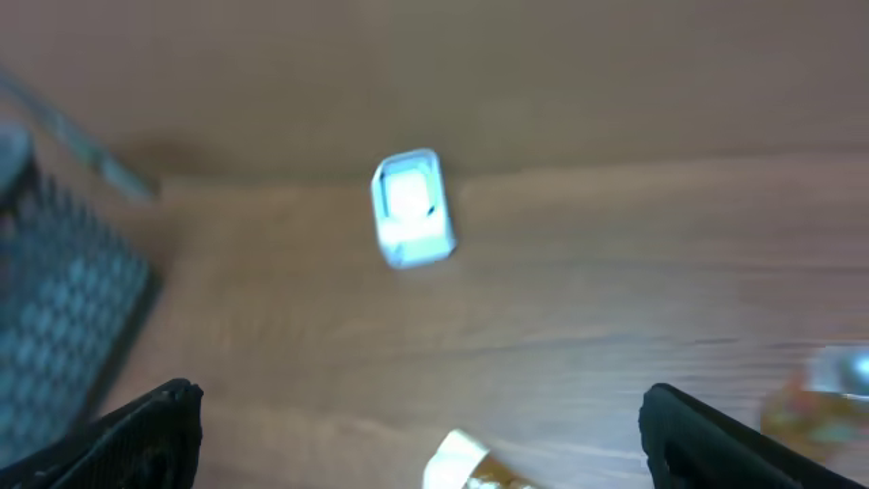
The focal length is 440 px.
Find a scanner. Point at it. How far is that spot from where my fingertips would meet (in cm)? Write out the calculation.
Where the fingertips would meet: pixel (429, 404), depth ≈ 9.5 cm
Scanner: pixel (412, 205), depth ≈ 57.3 cm
Forward = object depth - fingertip depth = 57.3 - 9.5 = 47.8 cm
Right of the fingertips ≈ -2.4 cm
Down from the fingertips ≈ -8.2 cm
Distance = sqrt(forward^2 + right^2 + down^2) = sqrt(47.8^2 + (-2.4)^2 + (-8.2)^2) = 48.6 cm
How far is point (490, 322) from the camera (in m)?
0.530
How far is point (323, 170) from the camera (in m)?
0.751
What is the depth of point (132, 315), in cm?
65.1
